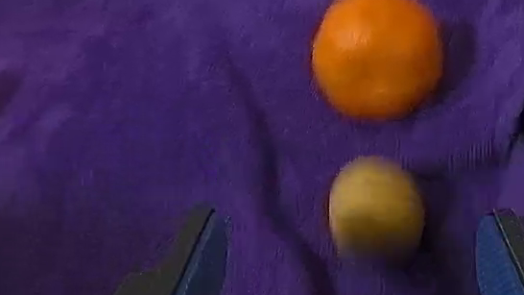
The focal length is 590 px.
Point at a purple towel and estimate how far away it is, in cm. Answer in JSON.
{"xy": [139, 56], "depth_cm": 25.0}
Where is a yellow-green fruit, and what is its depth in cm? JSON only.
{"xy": [374, 199], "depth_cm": 15.4}
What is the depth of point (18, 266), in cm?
18.3
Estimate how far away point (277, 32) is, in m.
0.24
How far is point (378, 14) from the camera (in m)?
0.18
